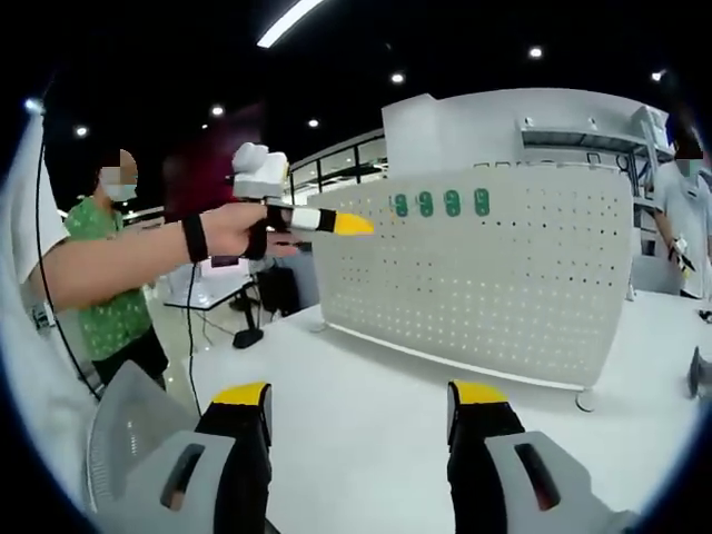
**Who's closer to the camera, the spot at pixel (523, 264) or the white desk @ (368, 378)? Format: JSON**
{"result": "spot at pixel (523, 264)"}

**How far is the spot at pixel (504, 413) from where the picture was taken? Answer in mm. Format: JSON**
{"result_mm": 60}

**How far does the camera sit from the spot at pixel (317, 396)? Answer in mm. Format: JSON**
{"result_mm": 389}

